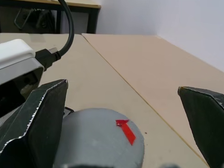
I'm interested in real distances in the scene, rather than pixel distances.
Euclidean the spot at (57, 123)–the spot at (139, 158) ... 4.1 centimeters
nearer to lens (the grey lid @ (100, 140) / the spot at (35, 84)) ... the grey lid @ (100, 140)
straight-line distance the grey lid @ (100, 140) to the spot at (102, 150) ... 0.5 centimeters
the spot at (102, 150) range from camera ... 8.4 centimeters
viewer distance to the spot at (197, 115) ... 8.5 centimeters
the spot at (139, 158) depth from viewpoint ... 8.5 centimeters
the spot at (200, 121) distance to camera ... 8.2 centimeters
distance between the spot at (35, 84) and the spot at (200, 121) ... 10.9 centimeters
